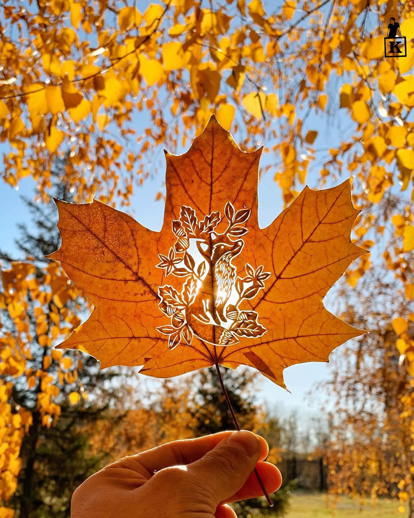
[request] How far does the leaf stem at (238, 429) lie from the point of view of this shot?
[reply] 12.3 in
